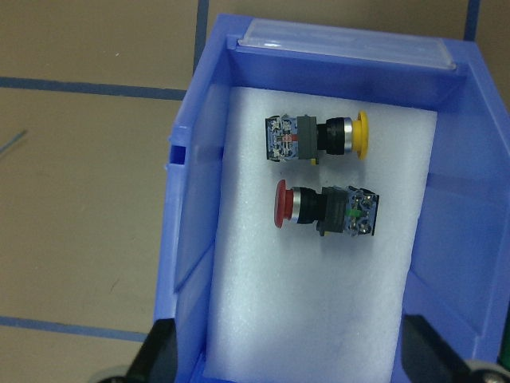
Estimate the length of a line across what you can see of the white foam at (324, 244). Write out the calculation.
Real size ≈ 16.7 cm
Opposite edges: (217, 232), (409, 255)
Apparent size = √((409 − 217)² + (255 − 232)²) = 193 px
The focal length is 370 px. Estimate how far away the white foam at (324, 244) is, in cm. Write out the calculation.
Depth = focal length × real size / apparent size = 370 × 16.7 / 193 = 32.0 cm
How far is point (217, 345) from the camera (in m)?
0.333
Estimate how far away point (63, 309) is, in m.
0.373
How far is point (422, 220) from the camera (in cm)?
30.8
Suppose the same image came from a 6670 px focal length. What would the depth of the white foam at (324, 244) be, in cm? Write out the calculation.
Depth = focal length × real size / apparent size = 6670 × 16.7 / 193 = 577.1 cm
